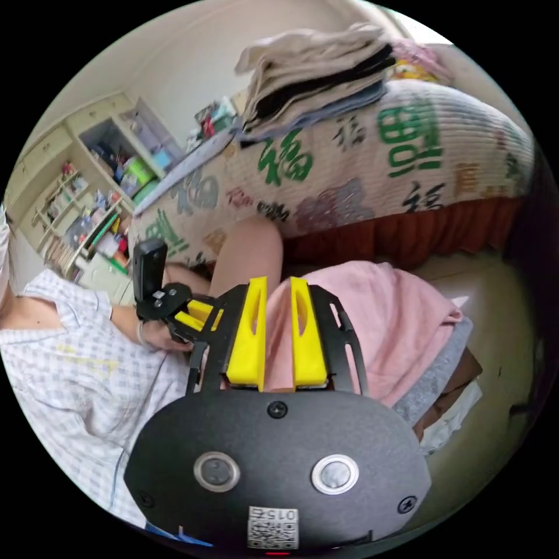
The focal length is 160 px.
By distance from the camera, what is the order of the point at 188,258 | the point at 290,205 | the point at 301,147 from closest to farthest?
the point at 301,147, the point at 290,205, the point at 188,258

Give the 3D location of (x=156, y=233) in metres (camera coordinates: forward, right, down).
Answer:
(0.535, -0.481, -0.200)

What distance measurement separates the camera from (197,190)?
1.316 feet

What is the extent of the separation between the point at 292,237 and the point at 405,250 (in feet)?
1.236

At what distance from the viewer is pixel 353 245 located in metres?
0.483

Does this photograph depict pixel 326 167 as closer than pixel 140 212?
Yes

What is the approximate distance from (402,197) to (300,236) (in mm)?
328

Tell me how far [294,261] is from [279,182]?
1.003 feet

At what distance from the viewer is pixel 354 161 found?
0.901ft

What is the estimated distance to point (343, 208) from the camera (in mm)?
389

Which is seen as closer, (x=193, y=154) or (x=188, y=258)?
(x=193, y=154)

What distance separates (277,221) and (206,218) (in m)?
0.225

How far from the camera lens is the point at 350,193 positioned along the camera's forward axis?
345 millimetres

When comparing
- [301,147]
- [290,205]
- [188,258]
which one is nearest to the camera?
[301,147]

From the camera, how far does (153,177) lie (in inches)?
63.28

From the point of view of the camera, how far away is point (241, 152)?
30.6 cm

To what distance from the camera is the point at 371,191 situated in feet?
1.071

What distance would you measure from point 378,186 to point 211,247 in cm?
54.3

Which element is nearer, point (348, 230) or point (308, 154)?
point (308, 154)

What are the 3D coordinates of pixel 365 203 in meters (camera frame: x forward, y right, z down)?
(0.357, 0.226, -0.204)

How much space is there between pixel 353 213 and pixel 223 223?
0.381 m

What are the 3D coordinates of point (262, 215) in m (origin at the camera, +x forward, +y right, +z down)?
(0.445, -0.043, -0.193)

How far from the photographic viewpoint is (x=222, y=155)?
321 mm
